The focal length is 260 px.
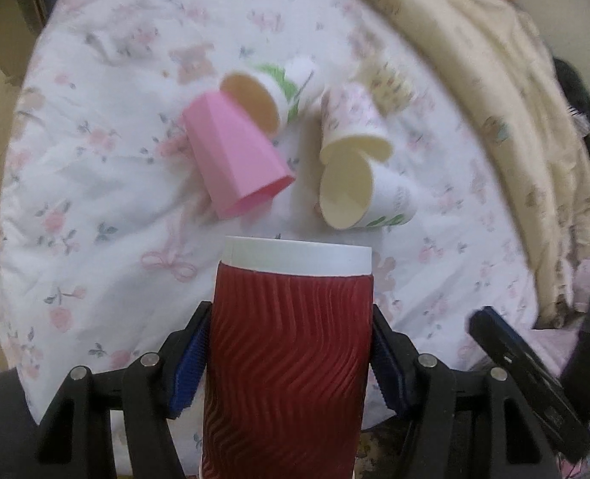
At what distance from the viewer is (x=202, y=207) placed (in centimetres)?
21.1

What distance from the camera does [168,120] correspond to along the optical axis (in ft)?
0.672

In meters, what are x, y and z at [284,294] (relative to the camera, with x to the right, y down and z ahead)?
(-0.003, 0.018, 0.086)

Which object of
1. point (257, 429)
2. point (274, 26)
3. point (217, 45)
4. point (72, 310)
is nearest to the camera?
point (257, 429)

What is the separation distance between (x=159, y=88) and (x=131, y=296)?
0.642 feet

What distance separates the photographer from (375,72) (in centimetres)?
24.3

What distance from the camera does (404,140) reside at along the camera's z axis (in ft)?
1.001

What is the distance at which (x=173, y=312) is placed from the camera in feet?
0.627

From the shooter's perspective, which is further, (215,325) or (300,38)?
(300,38)

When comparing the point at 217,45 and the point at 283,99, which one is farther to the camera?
the point at 217,45

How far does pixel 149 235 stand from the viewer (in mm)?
192

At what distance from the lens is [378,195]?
197 millimetres

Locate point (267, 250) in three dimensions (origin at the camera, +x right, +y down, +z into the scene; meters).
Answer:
(-0.009, 0.004, 0.091)

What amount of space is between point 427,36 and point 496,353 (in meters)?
0.449

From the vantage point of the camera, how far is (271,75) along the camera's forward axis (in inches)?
6.95

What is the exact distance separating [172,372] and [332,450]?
65 mm

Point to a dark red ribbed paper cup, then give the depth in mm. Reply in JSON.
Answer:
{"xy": [289, 377], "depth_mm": 79}

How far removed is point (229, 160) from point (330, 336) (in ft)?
0.442
